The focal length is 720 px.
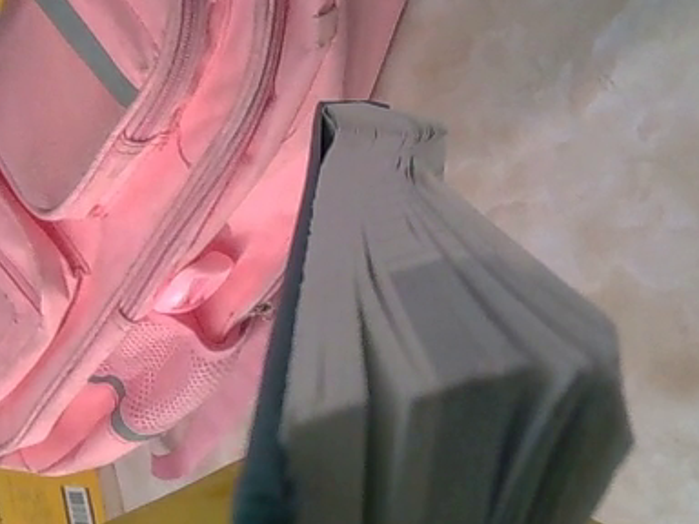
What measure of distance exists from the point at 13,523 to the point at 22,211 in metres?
0.386

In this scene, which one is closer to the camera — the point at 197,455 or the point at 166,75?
the point at 166,75

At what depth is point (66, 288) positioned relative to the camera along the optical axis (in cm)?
32.9

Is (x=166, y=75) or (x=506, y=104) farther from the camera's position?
(x=506, y=104)

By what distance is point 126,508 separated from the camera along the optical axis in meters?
0.517

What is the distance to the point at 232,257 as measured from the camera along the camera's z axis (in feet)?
1.094

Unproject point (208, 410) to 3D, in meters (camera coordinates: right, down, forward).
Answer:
(-0.086, 0.090, 0.441)

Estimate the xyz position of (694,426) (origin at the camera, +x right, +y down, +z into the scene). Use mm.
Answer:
(130, 62, 271)

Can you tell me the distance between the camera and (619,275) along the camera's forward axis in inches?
11.02

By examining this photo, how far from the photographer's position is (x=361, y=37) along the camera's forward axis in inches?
11.89

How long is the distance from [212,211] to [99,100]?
0.203ft

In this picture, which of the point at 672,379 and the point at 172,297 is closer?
the point at 672,379

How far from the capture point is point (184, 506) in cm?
7.7

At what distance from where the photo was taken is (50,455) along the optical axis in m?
0.408

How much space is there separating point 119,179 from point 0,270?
10.1cm

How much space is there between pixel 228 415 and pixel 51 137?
20.5 cm

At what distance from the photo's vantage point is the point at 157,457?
482 mm

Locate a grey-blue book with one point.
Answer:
(405, 379)
